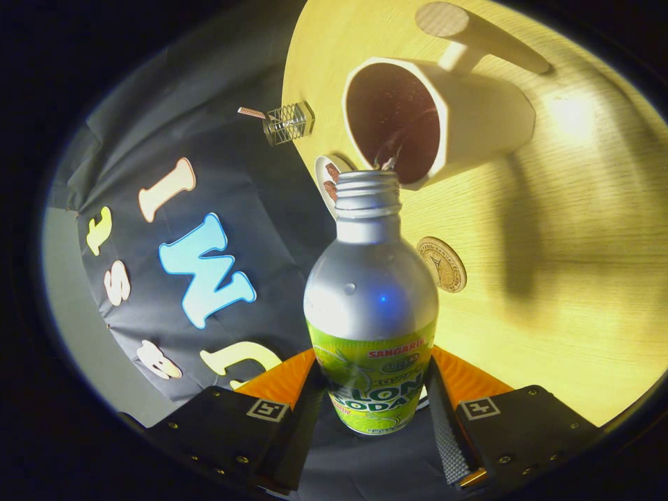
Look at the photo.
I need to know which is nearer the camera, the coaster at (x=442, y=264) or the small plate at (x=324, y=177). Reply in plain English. Comparing the coaster at (x=442, y=264) and the small plate at (x=324, y=177), the smaller distance from the camera belongs to the coaster.
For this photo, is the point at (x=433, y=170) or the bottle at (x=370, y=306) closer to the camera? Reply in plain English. Looking at the point at (x=433, y=170) and the bottle at (x=370, y=306), the camera sits closer to the bottle at (x=370, y=306).
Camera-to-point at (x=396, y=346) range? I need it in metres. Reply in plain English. The point at (x=396, y=346) has a depth from the camera of 0.082 m.
